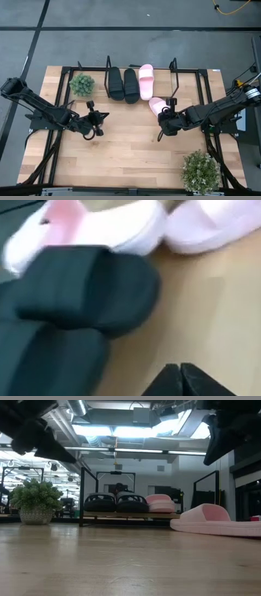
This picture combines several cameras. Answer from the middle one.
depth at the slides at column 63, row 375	9.9 inches.
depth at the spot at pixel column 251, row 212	13.9 inches.
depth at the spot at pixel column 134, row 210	14.6 inches.
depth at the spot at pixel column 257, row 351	10.6 inches.
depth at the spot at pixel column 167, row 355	12.4 inches.
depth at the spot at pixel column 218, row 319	12.4 inches.
